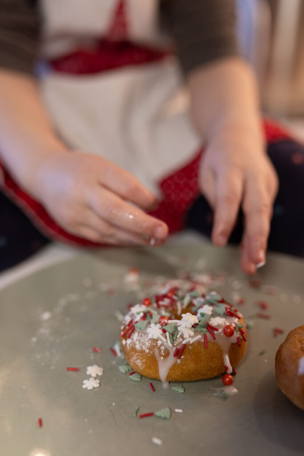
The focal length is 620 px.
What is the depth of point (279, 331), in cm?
39.3
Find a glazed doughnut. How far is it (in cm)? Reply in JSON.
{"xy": [183, 336], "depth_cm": 36.0}
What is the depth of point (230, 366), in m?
0.361
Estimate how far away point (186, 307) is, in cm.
39.0
